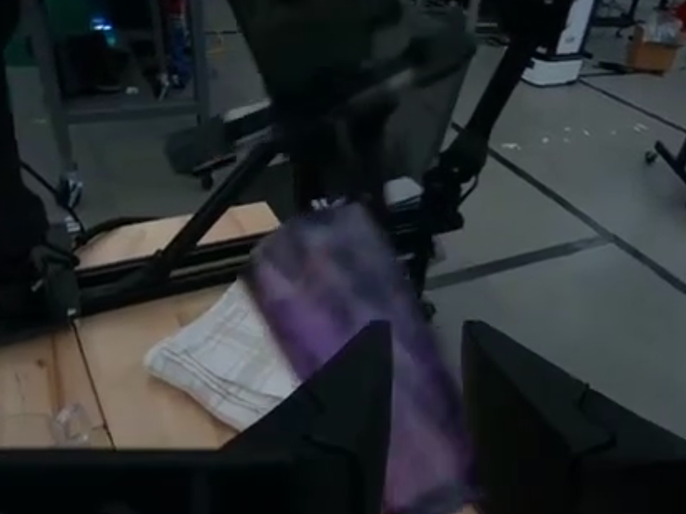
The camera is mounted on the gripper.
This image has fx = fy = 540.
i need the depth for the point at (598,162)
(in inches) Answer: 126.4 inches
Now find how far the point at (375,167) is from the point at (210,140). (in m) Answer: 0.095 metres
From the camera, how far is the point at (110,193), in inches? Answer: 98.2 inches
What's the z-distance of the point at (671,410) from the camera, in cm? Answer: 168.7 centimetres
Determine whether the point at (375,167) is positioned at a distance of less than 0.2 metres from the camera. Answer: no
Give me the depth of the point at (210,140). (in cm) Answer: 30.3 centimetres
